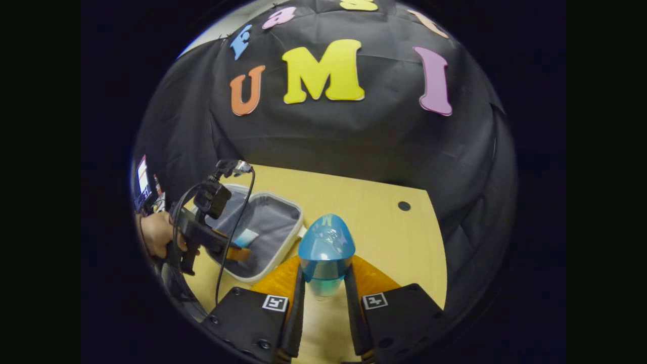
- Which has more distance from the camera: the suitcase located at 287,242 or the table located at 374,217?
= table
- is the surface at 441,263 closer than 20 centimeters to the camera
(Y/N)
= N.
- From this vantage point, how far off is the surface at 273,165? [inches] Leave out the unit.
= 33.6
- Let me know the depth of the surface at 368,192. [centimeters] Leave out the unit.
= 63.6
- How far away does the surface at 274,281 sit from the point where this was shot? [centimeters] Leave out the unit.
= 9.6
